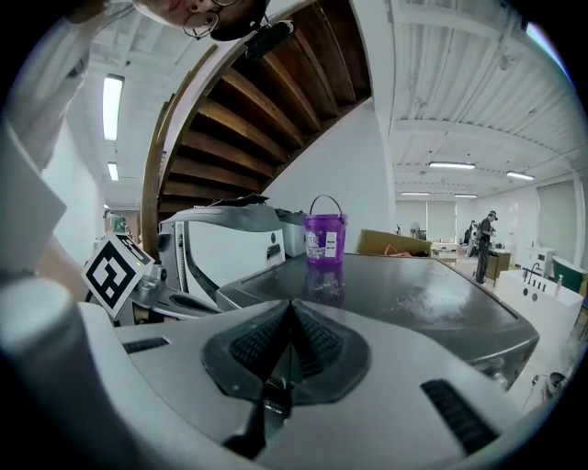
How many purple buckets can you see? I can see one purple bucket.
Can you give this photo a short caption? A robot's gripper faces a dark, shiny surface in a bright white workshop.
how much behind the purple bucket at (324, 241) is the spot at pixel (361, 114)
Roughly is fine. Approx. 30 inches.
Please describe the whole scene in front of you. I'm in a large, bright room with white walls and a white ceiling with strip lights, and the underside of a wooden staircase rises overhead. In front of my gripper is a dark, glossy surface with a purple container and a cardboard box on it. A person wearing glasses leans in at the top, and someone in dark clothes stands further back on the right.
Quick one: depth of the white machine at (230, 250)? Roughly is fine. Approx. 20 inches.
